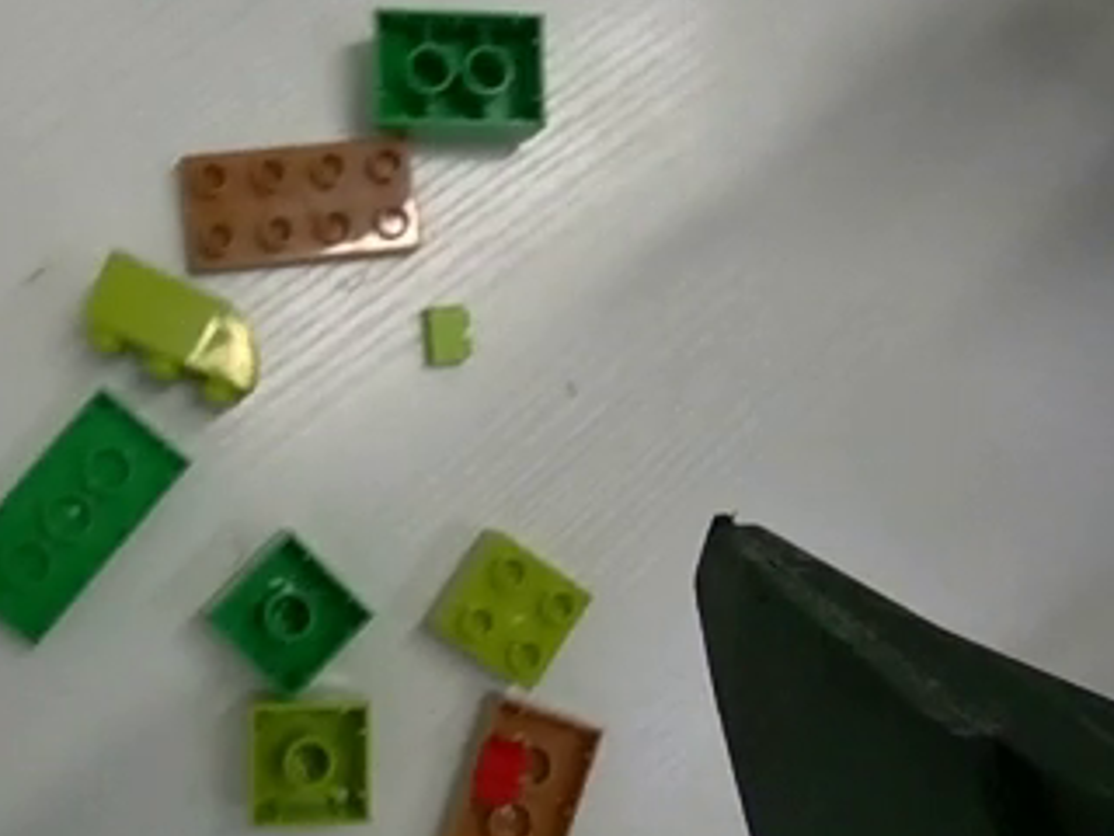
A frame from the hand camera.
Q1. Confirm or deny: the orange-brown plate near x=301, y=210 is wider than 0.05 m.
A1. No.

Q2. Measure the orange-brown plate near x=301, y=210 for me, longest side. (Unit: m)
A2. 0.063

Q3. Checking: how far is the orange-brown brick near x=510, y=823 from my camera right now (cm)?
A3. 37.2

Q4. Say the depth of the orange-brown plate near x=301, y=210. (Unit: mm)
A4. 371

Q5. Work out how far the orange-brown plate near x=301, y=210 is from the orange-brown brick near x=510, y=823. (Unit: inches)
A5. 7.0

